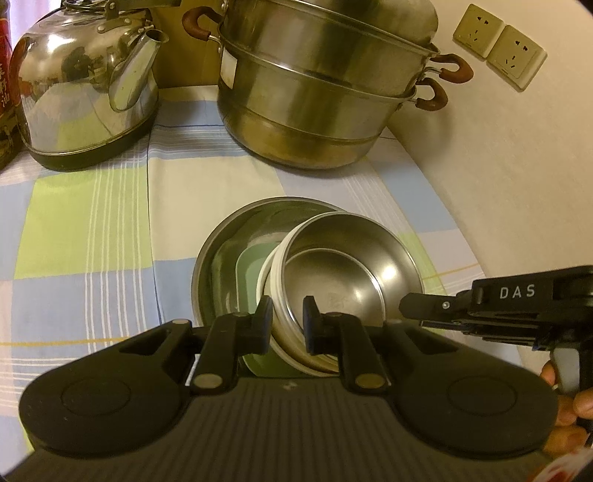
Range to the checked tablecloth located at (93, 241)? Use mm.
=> Around 245 mm.
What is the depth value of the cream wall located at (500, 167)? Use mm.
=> Around 336 mm.
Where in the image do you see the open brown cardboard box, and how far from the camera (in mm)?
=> No open brown cardboard box in view.
